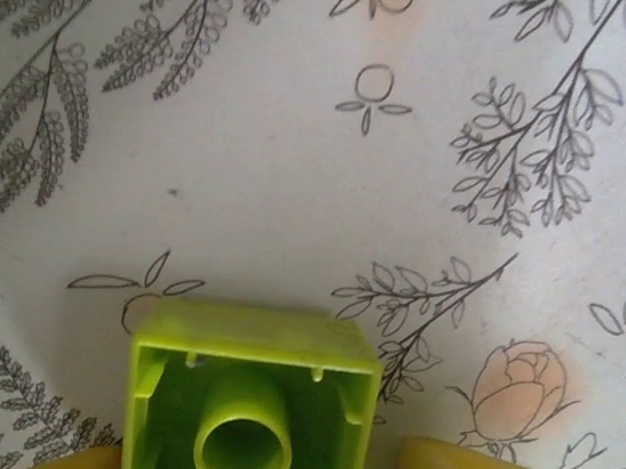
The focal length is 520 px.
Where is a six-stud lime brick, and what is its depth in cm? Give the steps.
Position in the image: (253, 400)
Edges: (125, 445), (361, 466)
Span in pixels = sqrt((361 - 125)^2 + (466 - 445)^2) = 237 px
Physical span: about 3.2 cm
Distance = focal length * physical span / span in pixels = 520 * 3.2 / 237 = 7.0 cm
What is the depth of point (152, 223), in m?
0.084
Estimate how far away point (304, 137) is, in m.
0.081
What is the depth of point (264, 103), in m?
0.080
